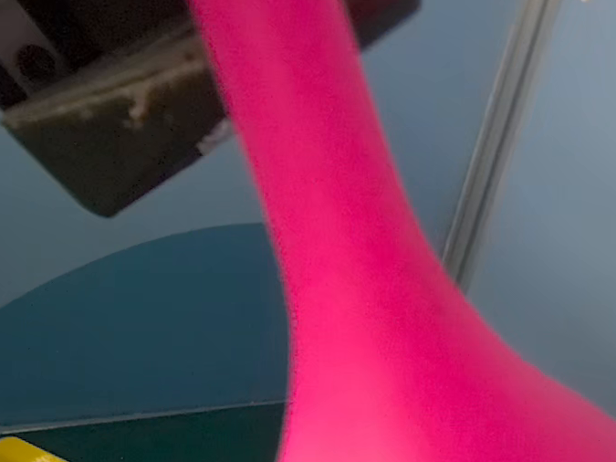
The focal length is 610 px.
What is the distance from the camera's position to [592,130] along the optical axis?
2.024ft

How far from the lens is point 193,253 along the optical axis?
768 mm

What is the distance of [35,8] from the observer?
144mm

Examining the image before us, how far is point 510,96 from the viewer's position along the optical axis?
742 millimetres

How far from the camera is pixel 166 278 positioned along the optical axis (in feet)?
2.54

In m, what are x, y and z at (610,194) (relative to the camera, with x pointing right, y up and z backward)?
(0.307, 0.041, -0.587)

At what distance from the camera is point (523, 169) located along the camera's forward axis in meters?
0.73

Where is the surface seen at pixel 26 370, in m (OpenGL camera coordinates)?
(-0.273, -0.143, -0.776)

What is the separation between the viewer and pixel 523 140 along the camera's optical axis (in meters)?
0.73

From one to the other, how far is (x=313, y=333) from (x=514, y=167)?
735mm

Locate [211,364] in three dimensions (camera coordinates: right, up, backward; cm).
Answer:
(-10.5, -15.4, -82.1)

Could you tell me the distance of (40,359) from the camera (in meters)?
0.78

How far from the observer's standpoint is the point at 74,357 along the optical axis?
0.78 metres
